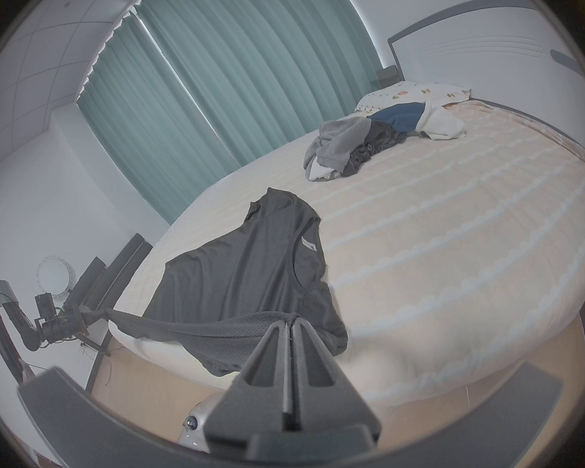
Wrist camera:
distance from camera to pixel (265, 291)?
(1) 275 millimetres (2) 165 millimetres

1

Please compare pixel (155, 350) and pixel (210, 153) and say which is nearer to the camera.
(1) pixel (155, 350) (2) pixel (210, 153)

1

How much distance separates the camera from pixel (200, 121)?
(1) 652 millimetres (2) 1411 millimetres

2

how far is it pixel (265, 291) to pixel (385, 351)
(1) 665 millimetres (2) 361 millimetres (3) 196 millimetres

3

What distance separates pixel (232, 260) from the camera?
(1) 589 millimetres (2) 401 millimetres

2

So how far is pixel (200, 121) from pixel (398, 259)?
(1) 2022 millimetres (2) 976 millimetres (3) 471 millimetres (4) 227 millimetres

1

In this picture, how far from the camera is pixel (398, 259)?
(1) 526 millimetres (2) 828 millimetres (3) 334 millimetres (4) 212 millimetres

4

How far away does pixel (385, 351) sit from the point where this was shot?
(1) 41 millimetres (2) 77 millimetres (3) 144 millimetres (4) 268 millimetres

3

